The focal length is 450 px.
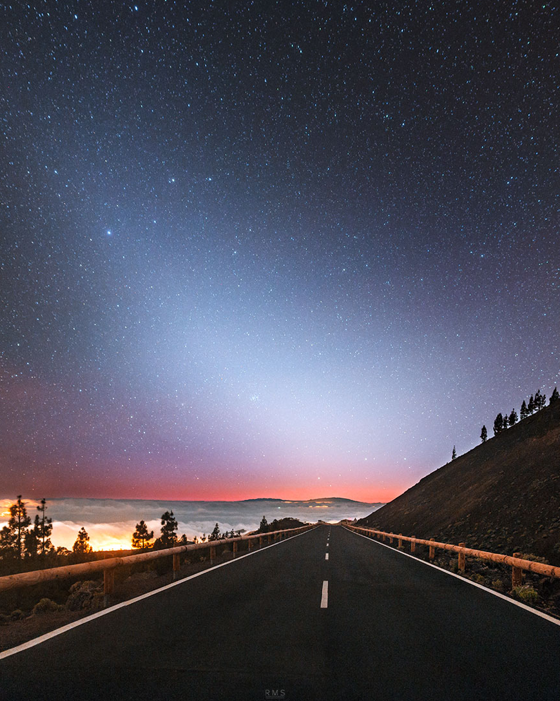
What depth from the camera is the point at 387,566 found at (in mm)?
14126

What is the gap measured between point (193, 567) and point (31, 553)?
67554 mm

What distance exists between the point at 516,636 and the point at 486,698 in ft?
8.20

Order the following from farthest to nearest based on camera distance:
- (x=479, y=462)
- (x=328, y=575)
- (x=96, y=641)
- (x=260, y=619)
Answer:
(x=479, y=462) > (x=328, y=575) > (x=260, y=619) > (x=96, y=641)

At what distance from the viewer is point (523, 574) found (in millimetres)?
13470

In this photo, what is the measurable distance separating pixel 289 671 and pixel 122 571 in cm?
1642

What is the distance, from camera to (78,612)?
7.44m

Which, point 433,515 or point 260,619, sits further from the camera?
point 433,515

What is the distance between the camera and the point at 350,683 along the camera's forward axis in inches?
165

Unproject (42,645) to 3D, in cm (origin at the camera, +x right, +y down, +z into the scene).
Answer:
(-275, 341, 531)

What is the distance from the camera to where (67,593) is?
567 inches

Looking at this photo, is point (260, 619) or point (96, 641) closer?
point (96, 641)

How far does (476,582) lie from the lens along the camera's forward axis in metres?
11.2

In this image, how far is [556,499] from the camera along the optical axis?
31008 millimetres

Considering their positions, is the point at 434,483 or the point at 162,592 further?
the point at 434,483

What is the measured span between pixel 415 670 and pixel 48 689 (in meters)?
3.42

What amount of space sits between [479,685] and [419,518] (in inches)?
2087

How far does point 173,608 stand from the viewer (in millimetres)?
7399

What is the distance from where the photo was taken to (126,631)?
5.93 metres

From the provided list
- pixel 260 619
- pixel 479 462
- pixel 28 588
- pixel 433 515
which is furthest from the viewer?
pixel 479 462

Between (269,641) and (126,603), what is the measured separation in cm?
353

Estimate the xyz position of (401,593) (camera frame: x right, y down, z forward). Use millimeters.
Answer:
(2405, 4807, 9153)

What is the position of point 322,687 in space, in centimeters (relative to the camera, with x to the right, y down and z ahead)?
(37, 297, 409)
